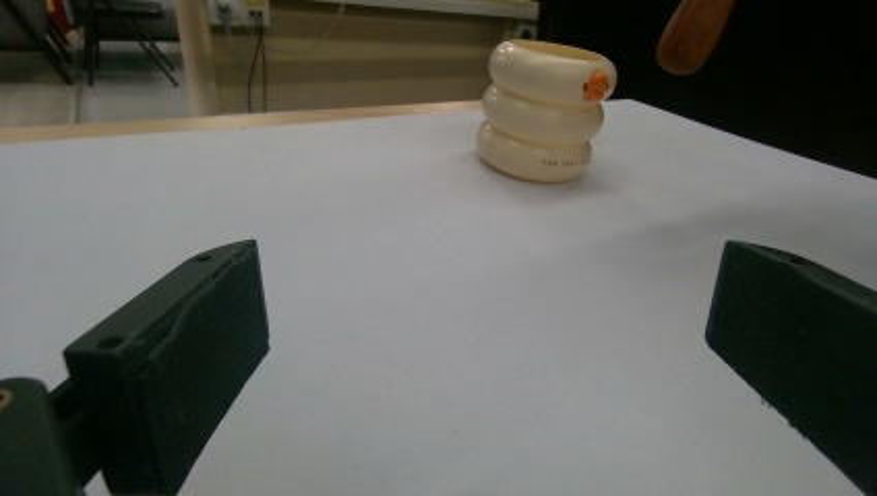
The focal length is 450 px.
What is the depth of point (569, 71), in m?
0.326
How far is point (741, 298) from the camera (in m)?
0.086
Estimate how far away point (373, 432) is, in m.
0.162
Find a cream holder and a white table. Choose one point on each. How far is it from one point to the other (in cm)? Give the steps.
Cream holder: pixel (542, 114), depth ~ 34.4 cm
White table: pixel (414, 311), depth ~ 22.1 cm
Difference in the image plane ~ 16.2 cm
Depth difference = 34.4 - 22.1 = 12.3 cm
Total distance = sqrt(difference in the image plane**2 + depth difference**2) = sqrt(16.2**2 + 12.3**2) = 20.3 cm
